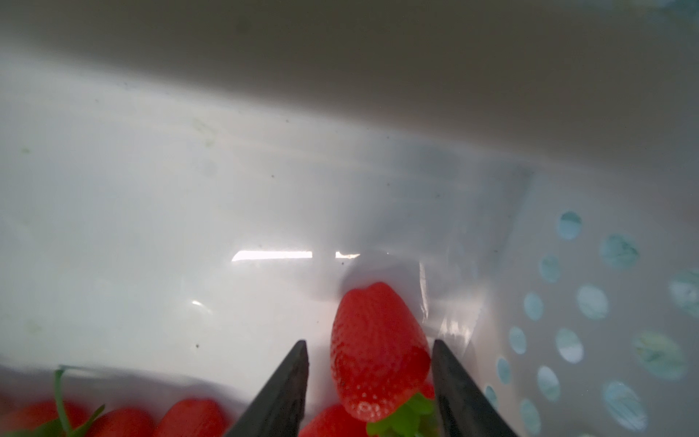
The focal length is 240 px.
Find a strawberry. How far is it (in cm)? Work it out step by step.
Location: (379, 352)
Edge pixels: (331, 365), (426, 338)
Size in the image = sqrt((426 - 331)**2 + (365 - 338)**2) = 99 px
Real size ~ 3.6 cm
Depth = focal length * real size / size in the image = 240 * 3.6 / 99 = 8.7 cm
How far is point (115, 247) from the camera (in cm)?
10.0
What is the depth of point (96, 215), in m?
0.10
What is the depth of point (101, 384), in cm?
12.5
